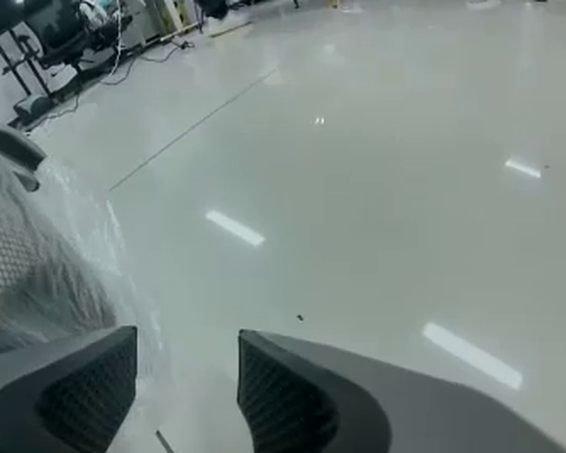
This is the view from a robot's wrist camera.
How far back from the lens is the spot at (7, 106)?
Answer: Roughly 59.3 inches.
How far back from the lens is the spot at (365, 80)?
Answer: Roughly 13.4 inches.
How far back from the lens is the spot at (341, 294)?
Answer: Roughly 5.9 inches.
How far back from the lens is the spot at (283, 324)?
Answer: Roughly 5.5 inches.
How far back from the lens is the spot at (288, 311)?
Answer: Roughly 5.8 inches.
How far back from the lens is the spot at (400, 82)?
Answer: Roughly 12.6 inches.
